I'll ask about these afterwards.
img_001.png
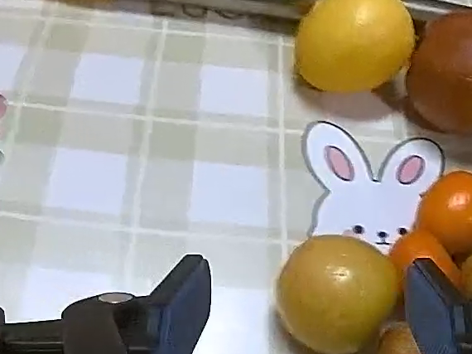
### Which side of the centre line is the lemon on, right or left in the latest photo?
right

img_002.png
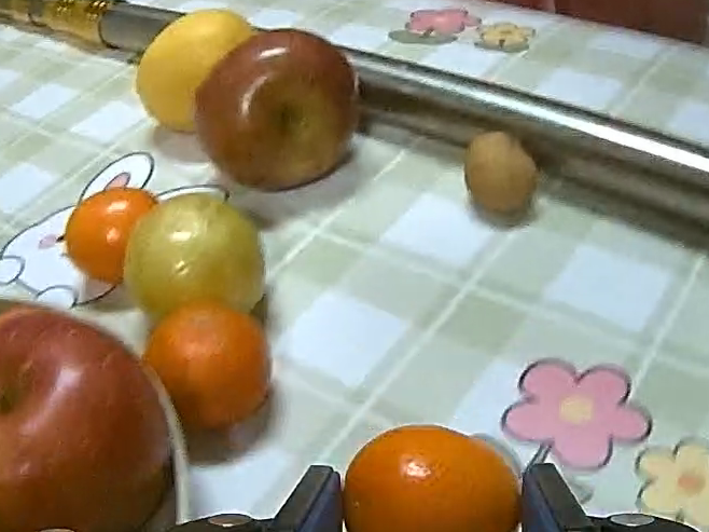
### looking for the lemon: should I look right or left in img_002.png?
left

